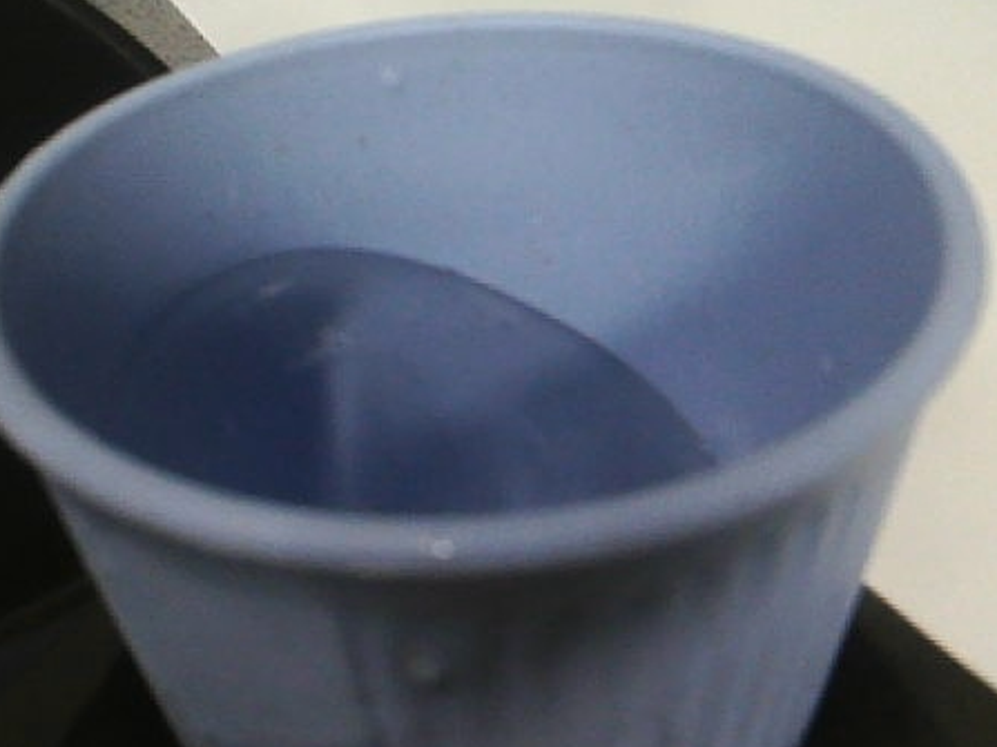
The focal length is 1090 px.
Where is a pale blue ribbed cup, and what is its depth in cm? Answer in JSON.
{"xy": [529, 712], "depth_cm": 7.3}
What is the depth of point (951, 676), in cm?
9.1
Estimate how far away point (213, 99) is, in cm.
11.5
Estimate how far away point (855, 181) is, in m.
0.104
